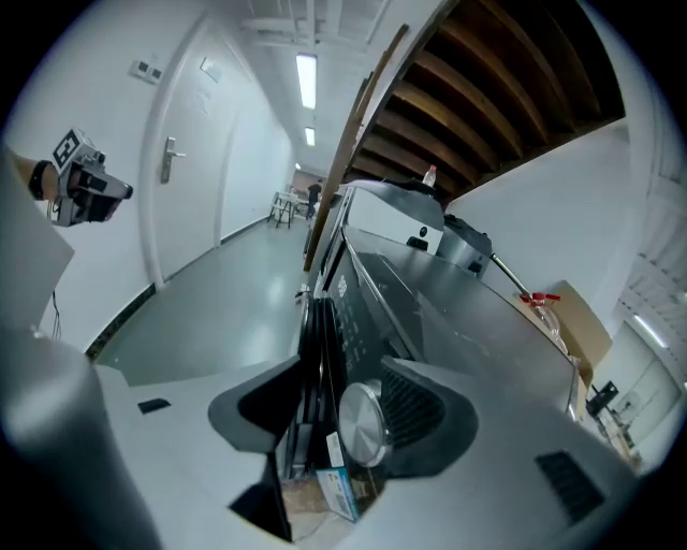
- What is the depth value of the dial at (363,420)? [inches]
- Depth: 3 in.
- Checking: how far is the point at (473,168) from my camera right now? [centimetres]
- It's 110 cm away.
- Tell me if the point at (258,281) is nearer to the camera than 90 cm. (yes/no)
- No.
